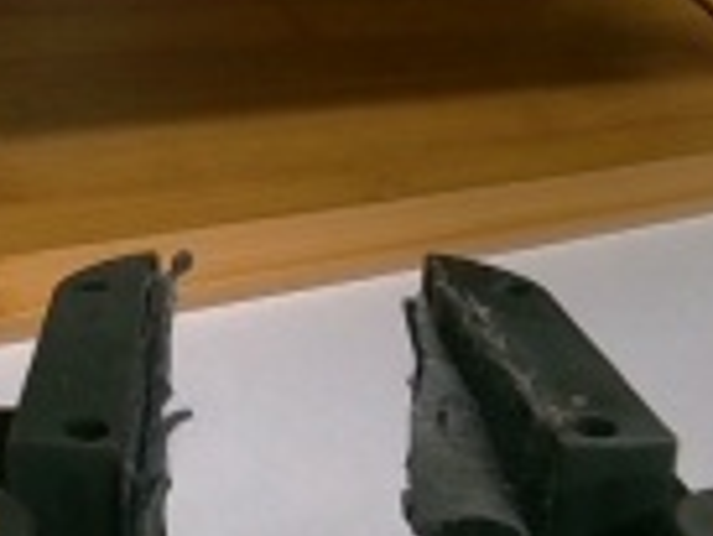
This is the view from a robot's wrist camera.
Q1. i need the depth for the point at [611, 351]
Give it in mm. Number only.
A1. 338

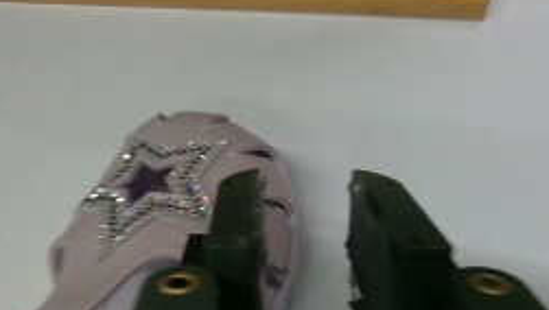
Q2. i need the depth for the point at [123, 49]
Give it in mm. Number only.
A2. 263

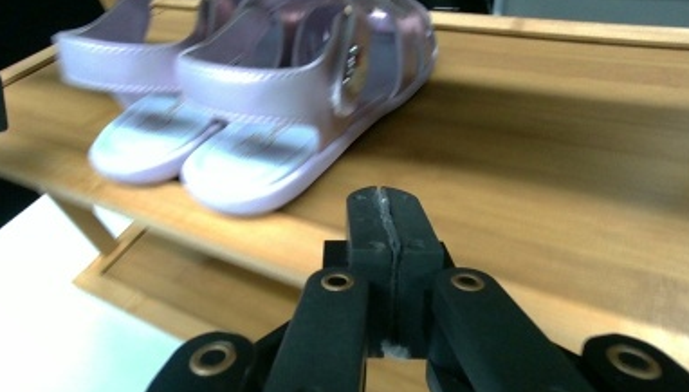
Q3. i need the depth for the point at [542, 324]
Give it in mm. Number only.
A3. 114

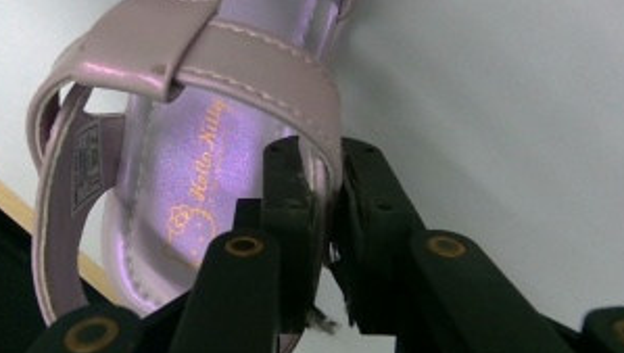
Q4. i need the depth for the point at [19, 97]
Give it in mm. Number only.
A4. 132

